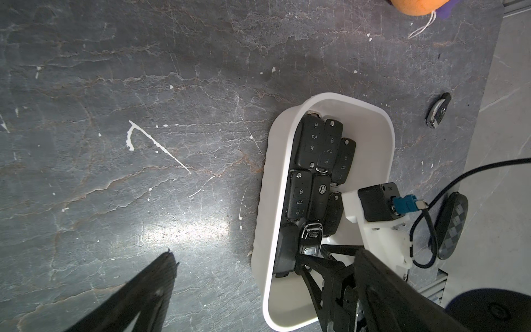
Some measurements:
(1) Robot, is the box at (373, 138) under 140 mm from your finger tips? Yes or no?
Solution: No
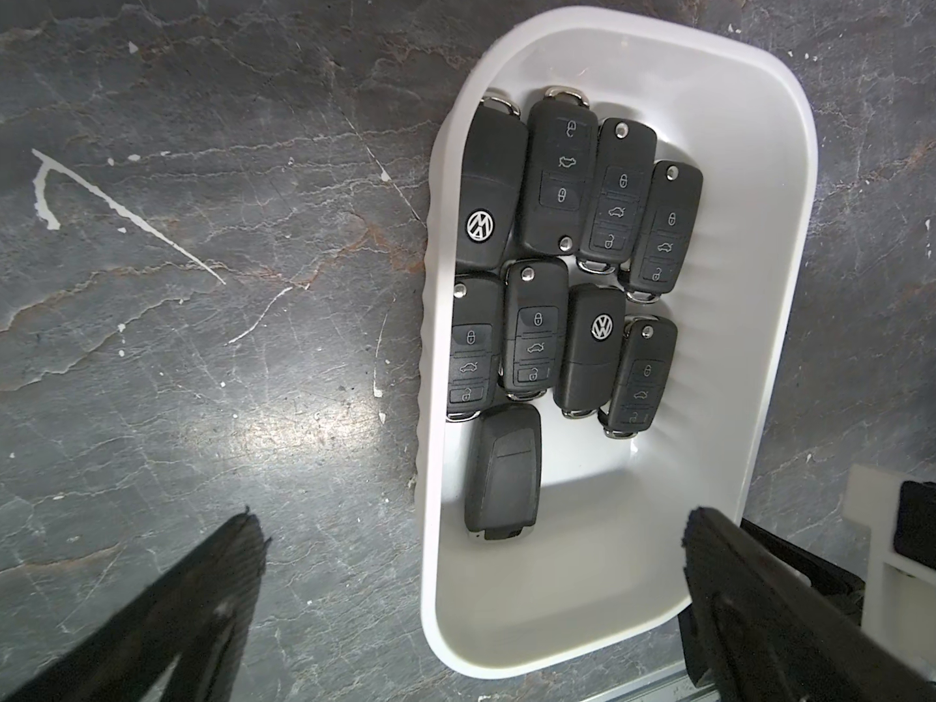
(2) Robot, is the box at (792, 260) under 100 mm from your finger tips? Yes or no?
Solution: No
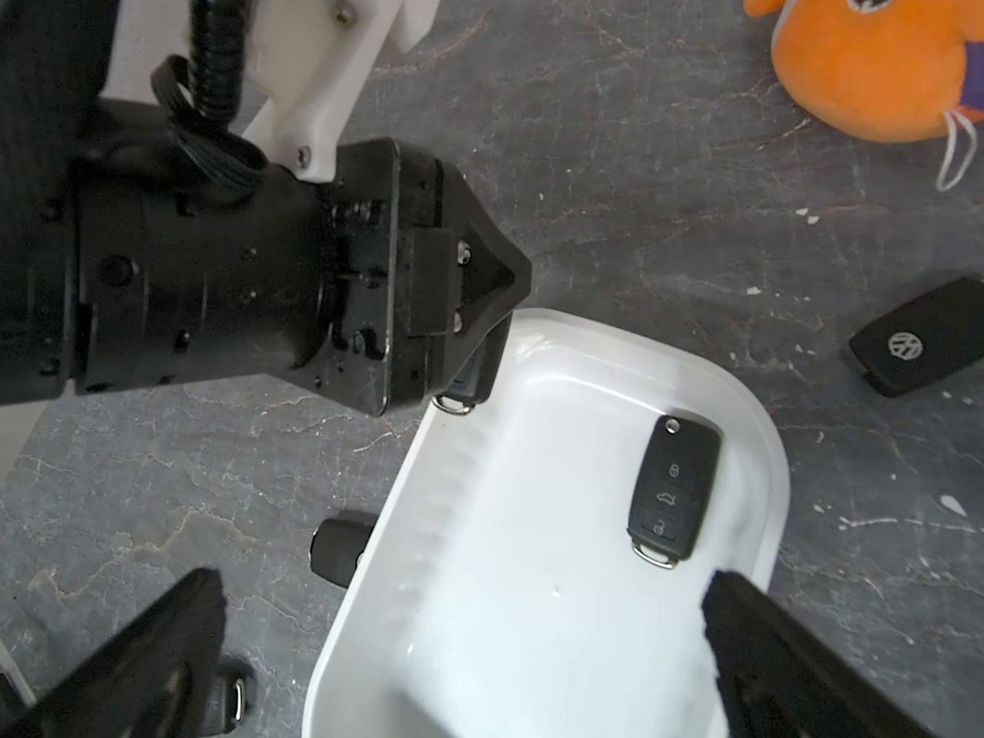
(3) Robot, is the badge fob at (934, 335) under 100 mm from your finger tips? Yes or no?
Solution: No
